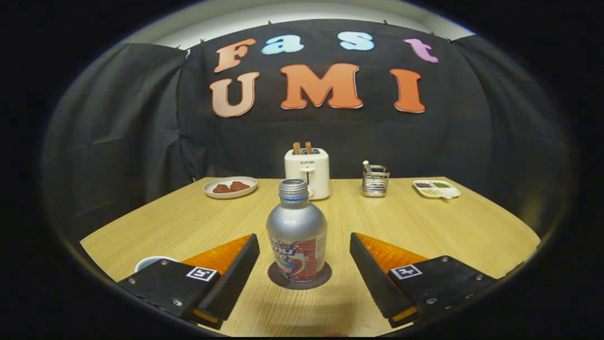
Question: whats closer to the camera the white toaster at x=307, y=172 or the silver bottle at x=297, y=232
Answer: The silver bottle is nearer.

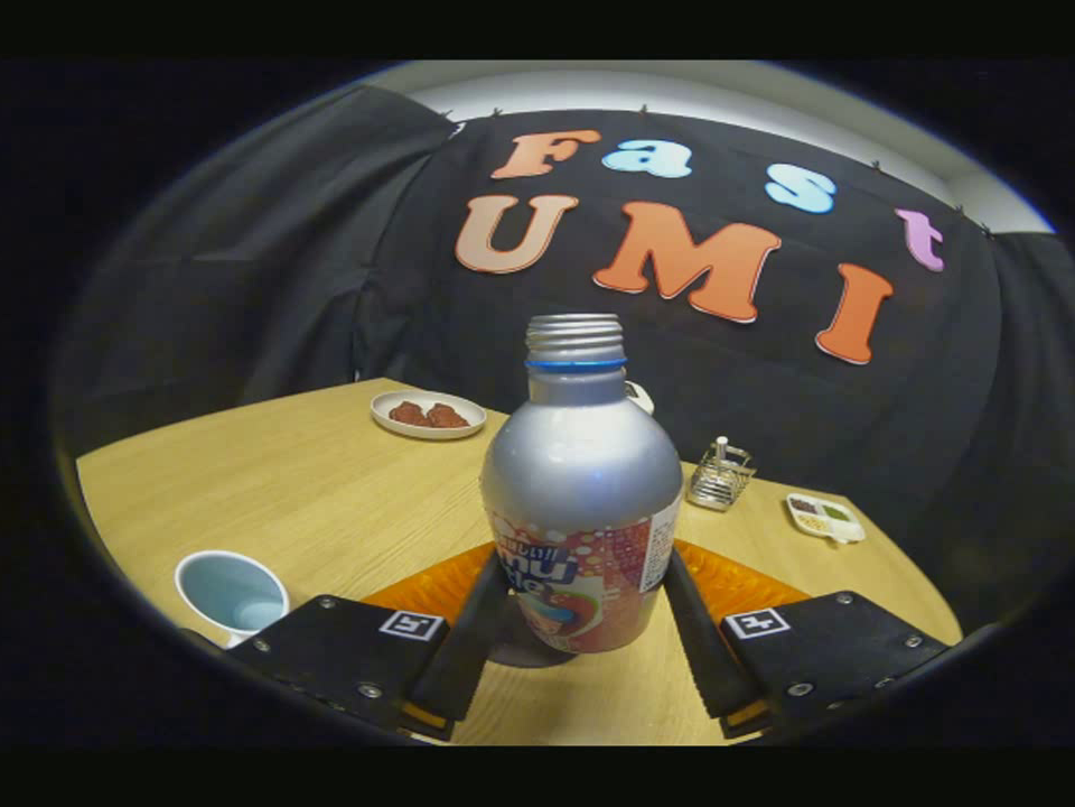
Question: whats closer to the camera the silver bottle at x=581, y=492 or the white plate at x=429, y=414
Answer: The silver bottle is nearer.

